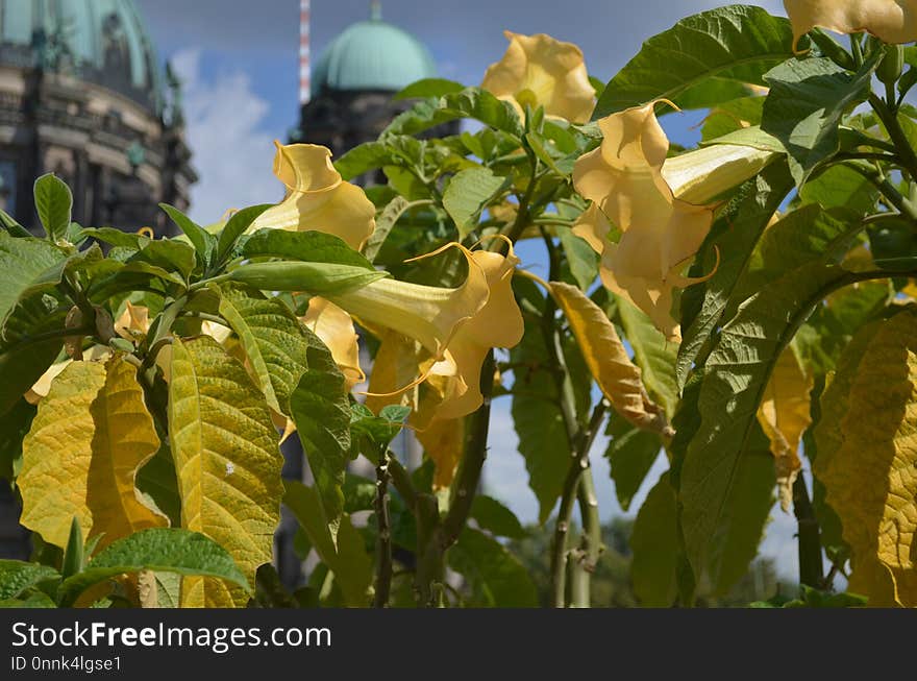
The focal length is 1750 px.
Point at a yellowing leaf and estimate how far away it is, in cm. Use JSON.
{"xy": [223, 463], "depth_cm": 129.9}
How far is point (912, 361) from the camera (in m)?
1.419
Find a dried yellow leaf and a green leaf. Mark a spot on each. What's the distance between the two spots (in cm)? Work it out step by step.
Dried yellow leaf: at (90, 456), depth ≈ 134.8 cm
Green leaf: at (740, 399), depth ≈ 140.7 cm
Offset in the image plane ≈ 51.2 cm
Depth offset = 140.7 − 134.8 = 5.9 cm
Distance = √(offset in the image plane² + depth offset²) = √(51.2² + 5.9²) = 51.5 cm
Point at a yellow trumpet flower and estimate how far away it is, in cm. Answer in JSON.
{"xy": [652, 207], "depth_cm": 134.5}
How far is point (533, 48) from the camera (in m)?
1.927
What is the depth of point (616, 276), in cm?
135.3
